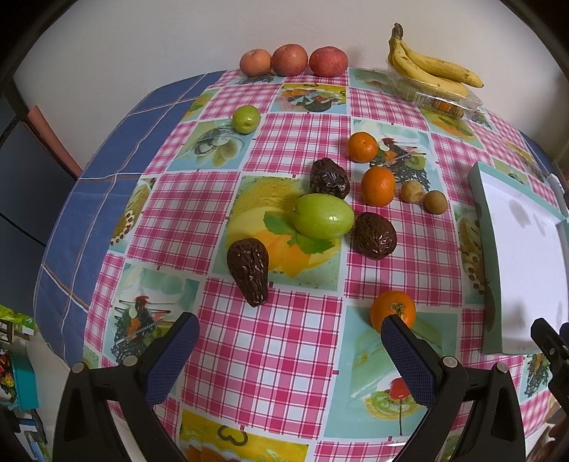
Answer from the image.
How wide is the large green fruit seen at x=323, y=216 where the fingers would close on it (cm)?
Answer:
5.2 centimetres
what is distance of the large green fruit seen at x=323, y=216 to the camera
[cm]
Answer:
17.2 centimetres
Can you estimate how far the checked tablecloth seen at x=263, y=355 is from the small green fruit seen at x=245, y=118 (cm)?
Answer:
27.1 centimetres
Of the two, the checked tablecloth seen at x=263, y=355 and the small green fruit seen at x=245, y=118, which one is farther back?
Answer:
the small green fruit
